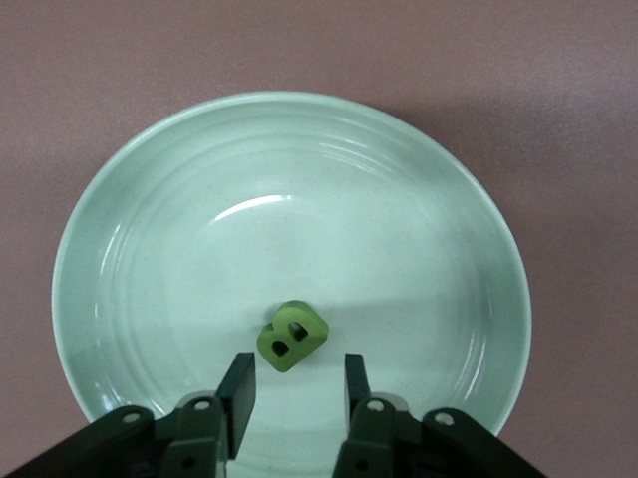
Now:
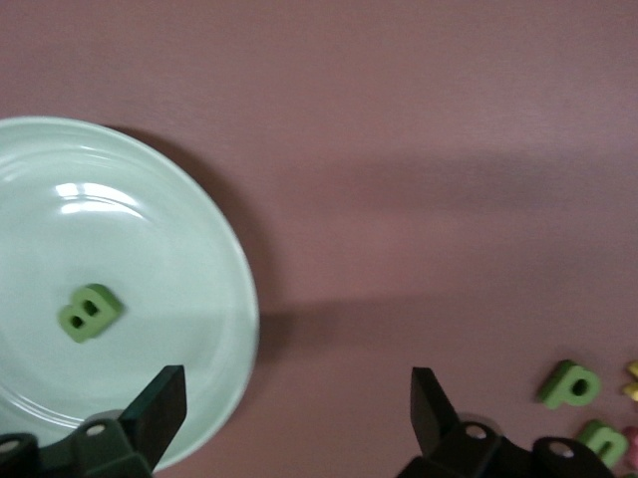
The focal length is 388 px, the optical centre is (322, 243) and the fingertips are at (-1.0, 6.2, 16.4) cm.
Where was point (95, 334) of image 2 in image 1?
[302, 360]
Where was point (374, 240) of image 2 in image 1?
out of view
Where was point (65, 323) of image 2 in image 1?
[266, 350]
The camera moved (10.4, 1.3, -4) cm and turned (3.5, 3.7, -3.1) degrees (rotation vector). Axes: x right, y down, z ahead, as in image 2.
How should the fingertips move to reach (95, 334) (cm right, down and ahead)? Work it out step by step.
Match in image 1: (302, 360)
Lens distortion: small
Without the rotation = (302, 360) rotated by (-3.5, -3.7, 3.1) degrees = (269, 385)
Parallax in x = 269 - 95 = 174 px
Pixels from centre = 269 - 322 = -53 px
Depth = (focal length * move right - pixels from centre * move ahead) / parallax = (388 * 10.4 - (-53) * (-4)) / 174 = (4035.2 - 212) / 174 = 3823.2 / 174 = 22.0 cm
Right of the camera = (x - centre x) * depth / focal length = (95 - 322) * 22.0 / 388 = -12.9 cm
Down from the camera = (y - centre y) * depth / focal length = (334 - 243) * 22.0 / 388 = 5.2 cm
From the fingertips = (right, down, depth) - fingertips = (-12.9, 5.2, 22.0) - (-1.0, 6.2, 16.4) = (-11.9, -1.0, 5.6) cm
Between the fingers? no
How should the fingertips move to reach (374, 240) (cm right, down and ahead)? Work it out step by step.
Match in image 1: out of view, so can't triangulate
Estimated depth ~ 22.1 cm
Right of the camera = (x - centre x) * depth / focal length = (374 - 322) * 22.1 / 388 = 3.0 cm
Down from the camera = (y - centre y) * depth / focal length = (240 - 243) * 22.1 / 388 = -0.2 cm
From the fingertips = (right, down, depth) - fingertips = (3.0, -0.2, 22.1) - (-1.0, 6.2, 16.4) = (4.0, -6.4, 5.7) cm
Between the fingers? no
